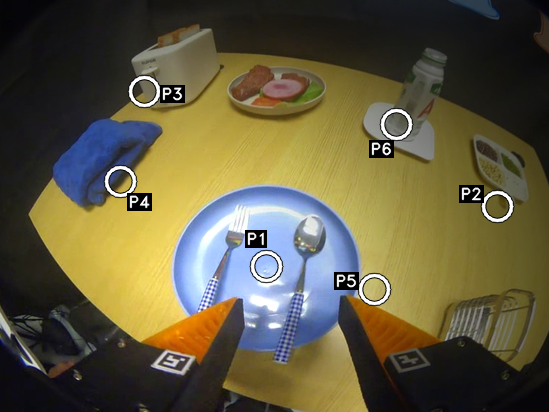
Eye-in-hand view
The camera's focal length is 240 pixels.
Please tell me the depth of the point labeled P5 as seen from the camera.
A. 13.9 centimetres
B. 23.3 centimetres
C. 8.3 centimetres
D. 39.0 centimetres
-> B
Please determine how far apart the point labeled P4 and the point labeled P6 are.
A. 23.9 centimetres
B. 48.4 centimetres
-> B
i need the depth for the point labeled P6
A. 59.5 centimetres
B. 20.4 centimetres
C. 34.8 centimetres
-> C
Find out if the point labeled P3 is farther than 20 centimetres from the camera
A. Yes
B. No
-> A
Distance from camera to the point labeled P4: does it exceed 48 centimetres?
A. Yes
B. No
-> B
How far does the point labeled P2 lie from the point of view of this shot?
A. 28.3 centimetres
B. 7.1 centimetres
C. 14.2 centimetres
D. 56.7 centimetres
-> A
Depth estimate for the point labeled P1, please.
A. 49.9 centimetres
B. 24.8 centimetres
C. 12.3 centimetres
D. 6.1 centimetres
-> B
